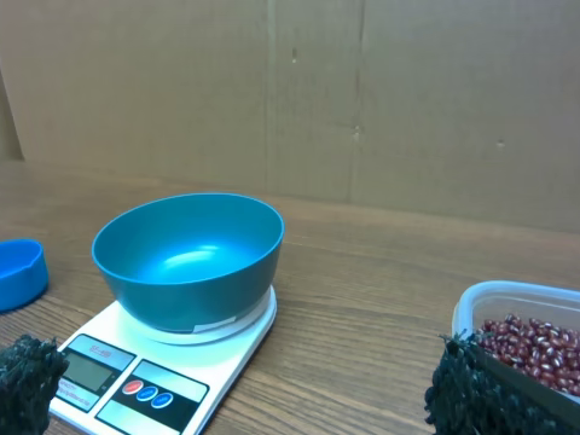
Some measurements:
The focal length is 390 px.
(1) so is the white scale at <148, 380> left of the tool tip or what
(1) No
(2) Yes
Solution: 2
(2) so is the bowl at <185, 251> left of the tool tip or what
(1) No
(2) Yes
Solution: 2
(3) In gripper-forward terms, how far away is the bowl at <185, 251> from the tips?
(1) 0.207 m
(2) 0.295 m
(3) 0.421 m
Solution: 2
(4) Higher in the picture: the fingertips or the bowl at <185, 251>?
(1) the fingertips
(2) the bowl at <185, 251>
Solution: 2
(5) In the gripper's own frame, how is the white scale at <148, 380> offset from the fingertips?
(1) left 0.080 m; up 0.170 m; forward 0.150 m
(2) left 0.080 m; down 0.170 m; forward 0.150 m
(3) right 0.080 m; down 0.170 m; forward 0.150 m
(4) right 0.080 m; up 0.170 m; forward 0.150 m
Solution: 2
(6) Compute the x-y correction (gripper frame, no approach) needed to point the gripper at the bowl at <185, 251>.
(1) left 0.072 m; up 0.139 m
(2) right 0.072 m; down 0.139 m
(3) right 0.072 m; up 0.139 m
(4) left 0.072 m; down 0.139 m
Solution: 4
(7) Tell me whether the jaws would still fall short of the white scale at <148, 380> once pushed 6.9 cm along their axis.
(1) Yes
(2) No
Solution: 1
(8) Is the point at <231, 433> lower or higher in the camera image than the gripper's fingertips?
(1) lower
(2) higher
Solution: 1
